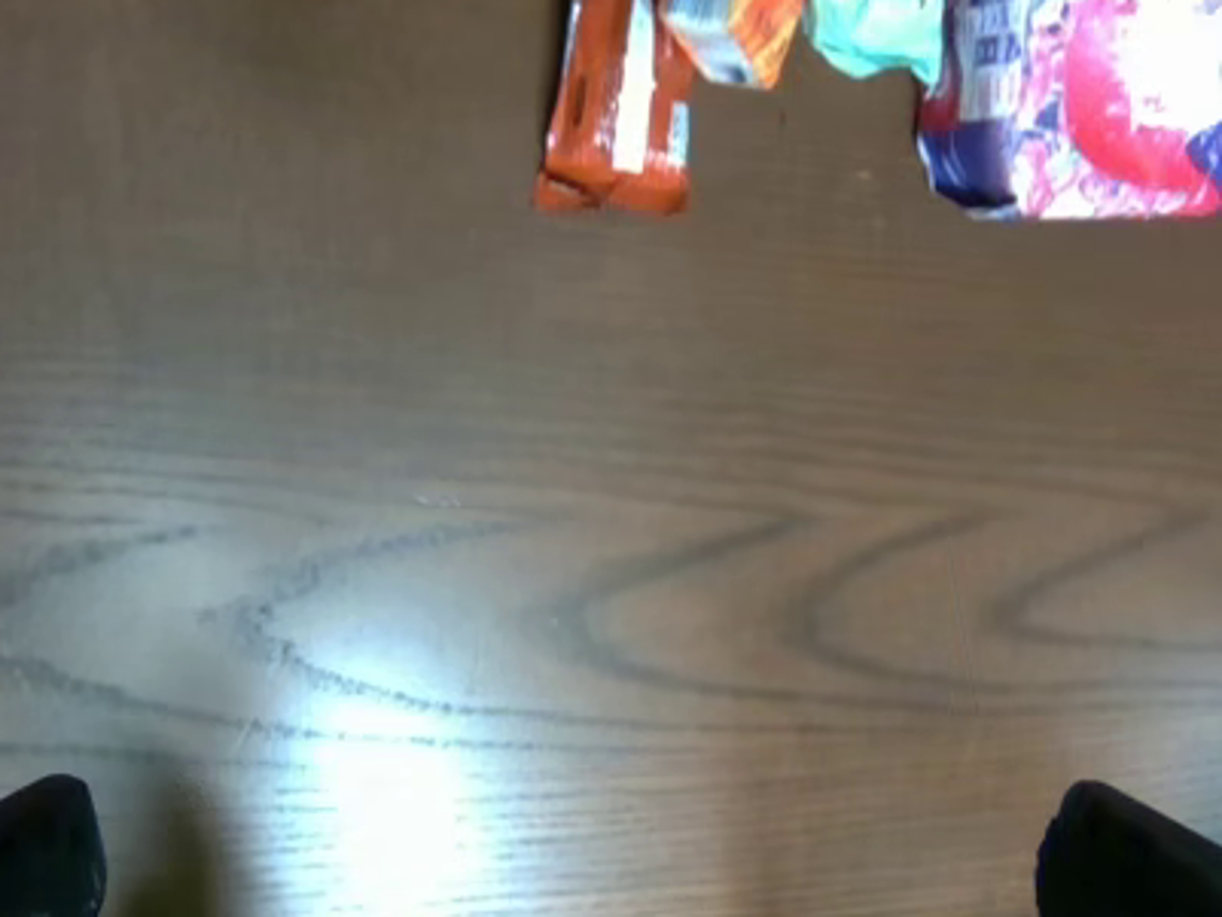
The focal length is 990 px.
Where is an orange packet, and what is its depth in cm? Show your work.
Position in the image: (614, 144)
Edge pixels: (565, 72), (690, 75)
Size in the image = sqrt((690 - 565)**2 + (75 - 72)**2) = 125 px
Real size ~ 3.9 cm
Distance = focal length * real size / size in the image = 990 * 3.9 / 125 = 30.9 cm
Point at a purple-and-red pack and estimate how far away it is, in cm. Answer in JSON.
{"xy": [1116, 105], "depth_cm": 31.1}
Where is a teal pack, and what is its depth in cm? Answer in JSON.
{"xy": [879, 31], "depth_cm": 30.5}
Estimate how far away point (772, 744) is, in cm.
40.7
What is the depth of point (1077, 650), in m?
0.433
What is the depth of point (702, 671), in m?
0.391
